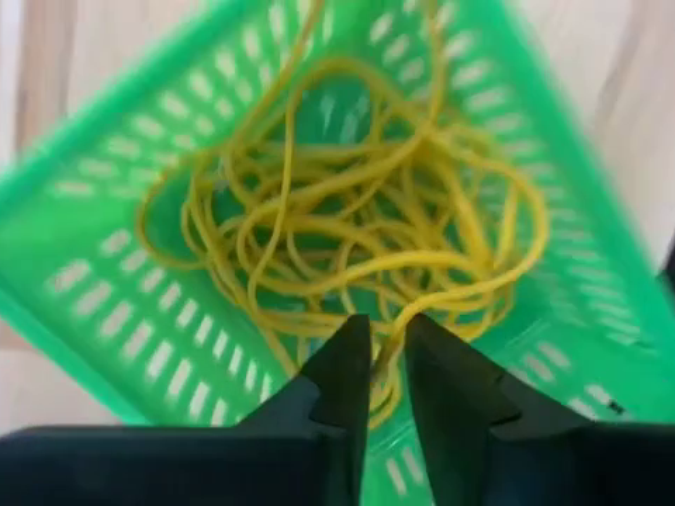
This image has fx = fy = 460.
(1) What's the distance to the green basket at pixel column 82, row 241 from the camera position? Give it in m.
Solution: I'd say 0.112 m.
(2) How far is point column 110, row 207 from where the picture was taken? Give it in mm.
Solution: It's about 120 mm away.
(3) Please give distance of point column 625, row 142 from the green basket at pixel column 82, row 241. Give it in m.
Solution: Around 0.174 m.
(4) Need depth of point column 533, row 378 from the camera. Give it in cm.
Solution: It's about 15.3 cm away.
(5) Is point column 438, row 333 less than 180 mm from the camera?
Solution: Yes
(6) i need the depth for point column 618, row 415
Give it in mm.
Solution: Around 130 mm.
